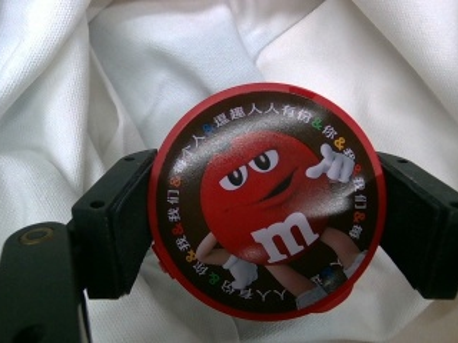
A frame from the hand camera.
The round red candy tin at (268, 183) width (inches)? Just the number.
2.4
